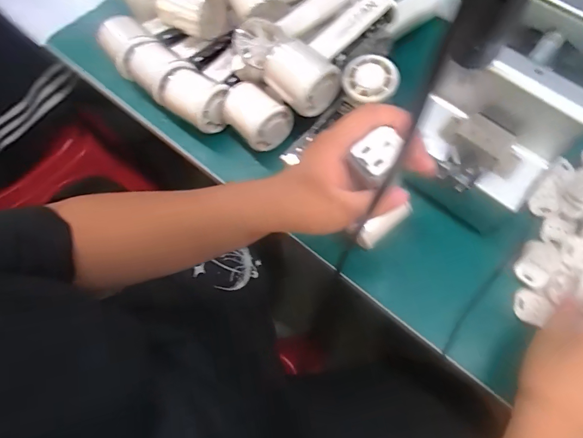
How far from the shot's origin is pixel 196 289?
1.797 feet

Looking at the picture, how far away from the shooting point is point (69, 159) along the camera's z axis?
0.839 meters

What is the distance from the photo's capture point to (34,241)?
312 millimetres

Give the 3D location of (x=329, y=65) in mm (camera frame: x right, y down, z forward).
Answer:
(38, -151, 354)

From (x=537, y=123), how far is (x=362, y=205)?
0.570 feet

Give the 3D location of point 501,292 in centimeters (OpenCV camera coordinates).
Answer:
(20.6, 7.1, 34.3)

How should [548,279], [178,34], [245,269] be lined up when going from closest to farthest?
[548,279]
[178,34]
[245,269]

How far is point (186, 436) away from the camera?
0.263 metres

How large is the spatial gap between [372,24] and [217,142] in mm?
217

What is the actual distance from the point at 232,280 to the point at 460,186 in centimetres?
35.6

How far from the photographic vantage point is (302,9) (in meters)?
0.405

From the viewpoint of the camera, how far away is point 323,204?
0.869 ft

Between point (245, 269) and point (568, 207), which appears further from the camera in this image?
point (245, 269)

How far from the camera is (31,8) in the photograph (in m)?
0.589

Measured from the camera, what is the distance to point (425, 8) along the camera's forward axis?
0.444 meters

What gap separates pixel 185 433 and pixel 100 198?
0.214 meters

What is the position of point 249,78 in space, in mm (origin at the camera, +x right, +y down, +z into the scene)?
(-45, -155, 409)

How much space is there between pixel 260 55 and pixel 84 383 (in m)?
0.318

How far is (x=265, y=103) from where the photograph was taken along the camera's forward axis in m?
0.392

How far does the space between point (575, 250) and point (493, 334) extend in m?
0.111

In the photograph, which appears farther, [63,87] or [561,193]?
[63,87]

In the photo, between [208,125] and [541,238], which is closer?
[541,238]

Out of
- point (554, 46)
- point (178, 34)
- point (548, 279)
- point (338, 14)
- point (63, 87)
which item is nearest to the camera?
point (554, 46)
